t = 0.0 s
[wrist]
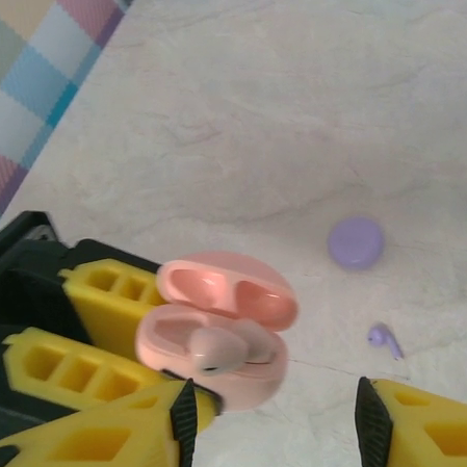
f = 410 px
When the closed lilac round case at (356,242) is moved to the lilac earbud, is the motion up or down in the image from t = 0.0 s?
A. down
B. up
A.
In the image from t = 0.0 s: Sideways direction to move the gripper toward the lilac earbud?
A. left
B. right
B.
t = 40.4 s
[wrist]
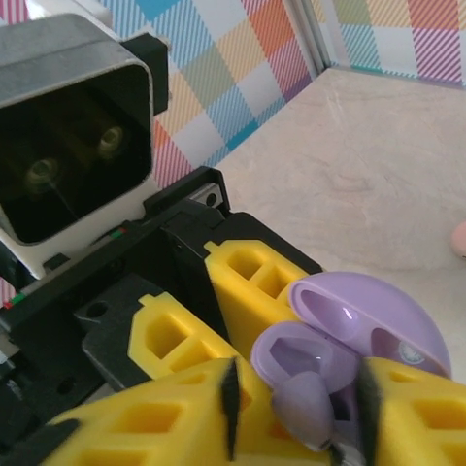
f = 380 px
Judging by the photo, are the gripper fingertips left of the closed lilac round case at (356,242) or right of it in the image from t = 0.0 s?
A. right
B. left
B.
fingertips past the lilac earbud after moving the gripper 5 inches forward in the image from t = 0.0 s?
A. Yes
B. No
B.
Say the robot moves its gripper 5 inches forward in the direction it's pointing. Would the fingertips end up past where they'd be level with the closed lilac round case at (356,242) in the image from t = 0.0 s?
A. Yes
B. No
B.
